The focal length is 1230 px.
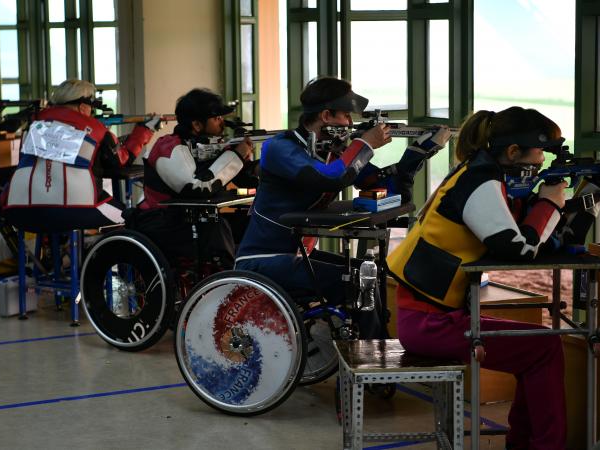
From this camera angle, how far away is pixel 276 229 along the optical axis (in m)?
4.48

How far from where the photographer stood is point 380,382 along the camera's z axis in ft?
11.6

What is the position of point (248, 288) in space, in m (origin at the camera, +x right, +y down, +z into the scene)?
(-0.18, 0.22, 4.29)

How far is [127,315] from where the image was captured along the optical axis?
5.70 meters

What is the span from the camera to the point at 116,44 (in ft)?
41.5

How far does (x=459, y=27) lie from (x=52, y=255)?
8.50 ft

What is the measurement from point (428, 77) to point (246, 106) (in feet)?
8.79

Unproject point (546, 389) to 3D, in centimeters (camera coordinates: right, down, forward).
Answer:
(71, 48, 358)

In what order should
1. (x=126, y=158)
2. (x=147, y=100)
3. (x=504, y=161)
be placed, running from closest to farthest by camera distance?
(x=504, y=161) → (x=126, y=158) → (x=147, y=100)

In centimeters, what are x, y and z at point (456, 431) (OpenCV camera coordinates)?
(46, 60, 359)

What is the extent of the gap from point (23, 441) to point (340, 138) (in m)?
1.57

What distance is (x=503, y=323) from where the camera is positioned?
3777mm

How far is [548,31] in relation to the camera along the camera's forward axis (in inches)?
205

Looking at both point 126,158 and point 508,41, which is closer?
point 508,41

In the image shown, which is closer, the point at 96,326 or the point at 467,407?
the point at 467,407

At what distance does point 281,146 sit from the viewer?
174 inches

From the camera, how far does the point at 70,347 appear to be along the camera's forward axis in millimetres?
5778

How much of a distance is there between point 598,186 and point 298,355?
118 cm

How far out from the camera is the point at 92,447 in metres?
4.21

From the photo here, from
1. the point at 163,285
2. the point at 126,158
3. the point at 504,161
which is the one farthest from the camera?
the point at 126,158

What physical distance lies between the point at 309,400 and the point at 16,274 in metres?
3.14

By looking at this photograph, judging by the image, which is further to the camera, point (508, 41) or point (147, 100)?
point (147, 100)

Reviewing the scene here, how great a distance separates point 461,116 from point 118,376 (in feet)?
6.63
